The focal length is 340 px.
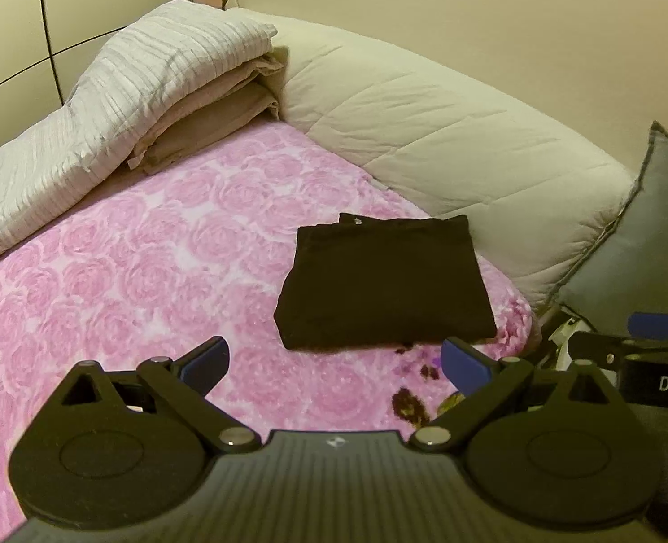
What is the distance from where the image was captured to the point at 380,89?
0.621m

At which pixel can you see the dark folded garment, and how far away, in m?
[385,284], 0.516 m

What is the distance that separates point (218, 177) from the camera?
72.5 cm

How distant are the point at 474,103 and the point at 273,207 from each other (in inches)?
17.62

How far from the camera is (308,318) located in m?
0.489

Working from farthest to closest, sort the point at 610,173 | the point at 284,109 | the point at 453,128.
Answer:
the point at 284,109 → the point at 453,128 → the point at 610,173

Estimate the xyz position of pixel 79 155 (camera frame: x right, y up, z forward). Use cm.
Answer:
(-58.6, 25.9, 56.2)

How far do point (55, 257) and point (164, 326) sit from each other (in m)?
0.365

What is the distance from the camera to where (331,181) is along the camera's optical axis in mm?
726

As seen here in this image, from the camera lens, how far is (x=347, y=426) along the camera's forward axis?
1.310ft

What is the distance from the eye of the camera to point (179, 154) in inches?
30.31

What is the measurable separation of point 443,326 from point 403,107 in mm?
429

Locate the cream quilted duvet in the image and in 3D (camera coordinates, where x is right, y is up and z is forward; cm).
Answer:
(432,120), at (18.5, 28.3, 56.4)

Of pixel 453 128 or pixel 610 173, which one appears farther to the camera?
pixel 453 128

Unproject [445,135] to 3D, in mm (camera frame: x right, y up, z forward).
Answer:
(205, 250, 553)

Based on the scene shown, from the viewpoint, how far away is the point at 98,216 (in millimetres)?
625

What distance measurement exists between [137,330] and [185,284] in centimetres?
11.8

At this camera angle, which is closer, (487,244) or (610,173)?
(610,173)

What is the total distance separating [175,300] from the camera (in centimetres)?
51.6
